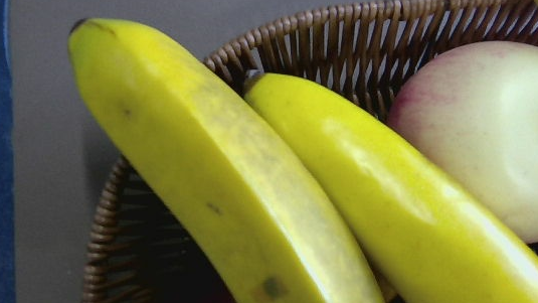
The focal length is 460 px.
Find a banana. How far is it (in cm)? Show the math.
Pixel: (467, 274)
Edge pixels: (368, 257), (452, 179)
Apparent size = √((452 - 368)² + (257 - 179)²) = 115 px
Actual size ≈ 3.8 cm
Distance = focal length · actual size / apparent size = 460 · 3.8 / 115 = 15.2 cm
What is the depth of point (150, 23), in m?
0.221
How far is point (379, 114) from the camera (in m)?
0.222
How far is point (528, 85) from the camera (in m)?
0.163
